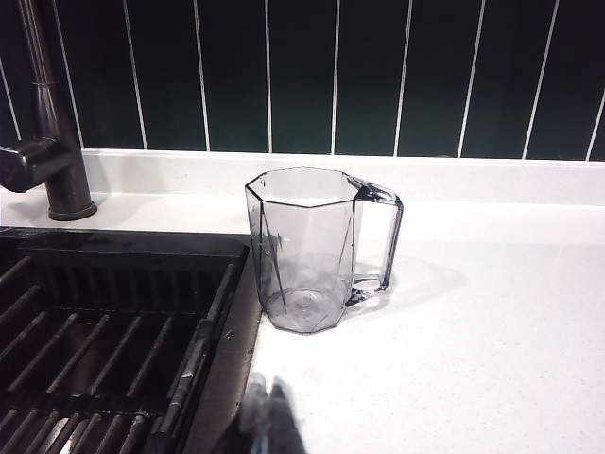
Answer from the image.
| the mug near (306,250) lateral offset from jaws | right 0.5 cm |
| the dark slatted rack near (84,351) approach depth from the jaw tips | 20.1 cm |
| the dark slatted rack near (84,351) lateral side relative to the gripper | left |
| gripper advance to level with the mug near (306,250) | 16.1 cm |
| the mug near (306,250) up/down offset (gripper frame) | down 7.3 cm |
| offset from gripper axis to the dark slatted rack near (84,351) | left 19.3 cm and down 21.2 cm |
